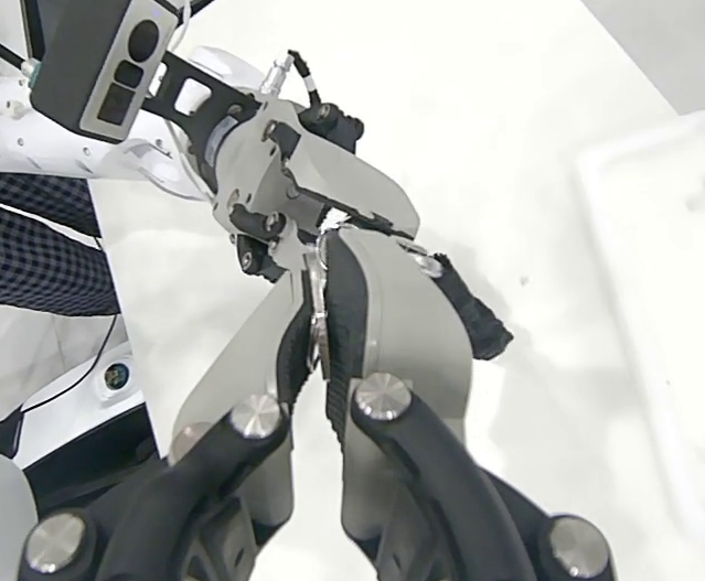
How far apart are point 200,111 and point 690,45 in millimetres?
1129

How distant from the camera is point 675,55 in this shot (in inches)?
41.02

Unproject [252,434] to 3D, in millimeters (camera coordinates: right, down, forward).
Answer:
(-16, 22, 81)

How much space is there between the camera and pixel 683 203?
419 millimetres

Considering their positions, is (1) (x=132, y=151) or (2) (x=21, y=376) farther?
(2) (x=21, y=376)

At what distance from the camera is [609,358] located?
0.444 m

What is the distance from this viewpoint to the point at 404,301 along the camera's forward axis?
10.5cm

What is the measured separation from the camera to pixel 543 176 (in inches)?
19.26

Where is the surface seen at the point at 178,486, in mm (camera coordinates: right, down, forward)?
(-24, 27, 73)

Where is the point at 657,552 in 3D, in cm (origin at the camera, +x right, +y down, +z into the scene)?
(23.1, 20.1, 40.7)

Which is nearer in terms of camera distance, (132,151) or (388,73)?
(132,151)

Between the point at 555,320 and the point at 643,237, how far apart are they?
0.098 m

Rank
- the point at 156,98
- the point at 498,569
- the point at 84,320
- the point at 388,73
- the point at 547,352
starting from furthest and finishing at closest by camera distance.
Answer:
the point at 84,320
the point at 388,73
the point at 547,352
the point at 156,98
the point at 498,569

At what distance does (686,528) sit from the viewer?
1.323ft

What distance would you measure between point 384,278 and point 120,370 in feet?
2.899

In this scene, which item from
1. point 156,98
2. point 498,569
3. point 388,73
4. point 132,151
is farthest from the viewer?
point 388,73

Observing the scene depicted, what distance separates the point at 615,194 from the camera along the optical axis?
0.435 meters

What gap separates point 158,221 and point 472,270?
0.384 meters

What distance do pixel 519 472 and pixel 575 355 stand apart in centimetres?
10.9

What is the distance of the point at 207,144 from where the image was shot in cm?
31.0

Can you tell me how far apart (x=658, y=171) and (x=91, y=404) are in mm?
893

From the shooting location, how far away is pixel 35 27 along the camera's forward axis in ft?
3.670

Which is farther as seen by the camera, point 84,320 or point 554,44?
point 84,320
